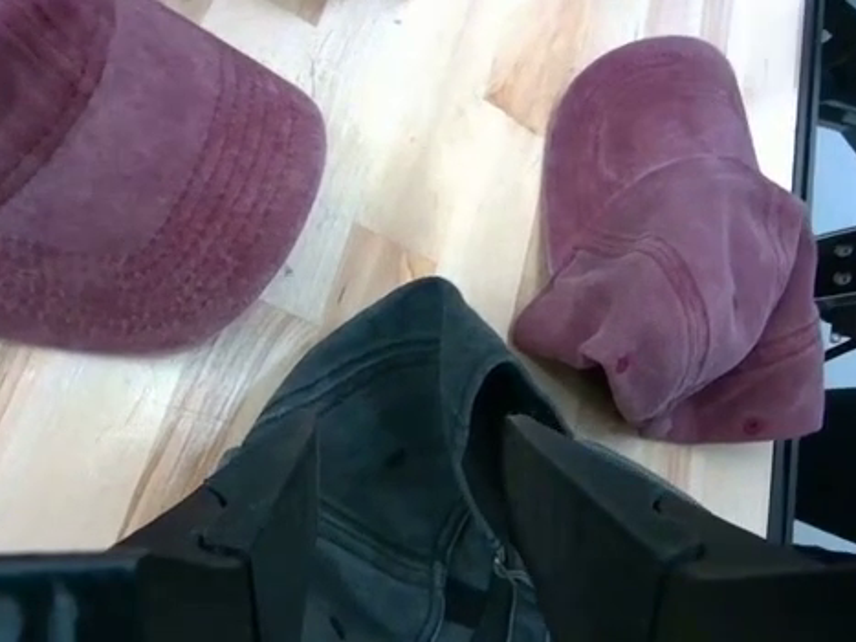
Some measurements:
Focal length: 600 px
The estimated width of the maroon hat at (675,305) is 5 in.
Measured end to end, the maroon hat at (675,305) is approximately 8 in.
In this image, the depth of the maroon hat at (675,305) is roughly 9 in.
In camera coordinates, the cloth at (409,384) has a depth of 9 in.
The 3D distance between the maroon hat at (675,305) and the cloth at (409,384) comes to 4 in.
